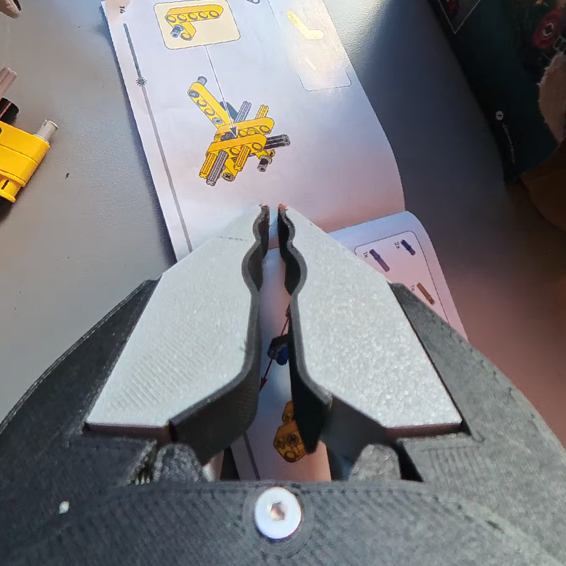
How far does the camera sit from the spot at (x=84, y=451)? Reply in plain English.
Roughly 62 mm.
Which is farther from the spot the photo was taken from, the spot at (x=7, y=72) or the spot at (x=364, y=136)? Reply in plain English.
That would be the spot at (x=364, y=136).
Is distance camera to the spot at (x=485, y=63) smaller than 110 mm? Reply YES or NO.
NO
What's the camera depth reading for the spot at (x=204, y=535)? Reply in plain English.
Roughly 51 mm from the viewpoint.
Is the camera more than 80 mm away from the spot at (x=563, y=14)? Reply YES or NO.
YES
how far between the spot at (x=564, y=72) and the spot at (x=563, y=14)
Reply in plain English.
I'd say 27 mm.
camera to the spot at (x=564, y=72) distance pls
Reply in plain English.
I'd estimate 132 mm.
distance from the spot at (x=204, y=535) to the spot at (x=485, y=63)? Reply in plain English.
The distance is about 215 mm.
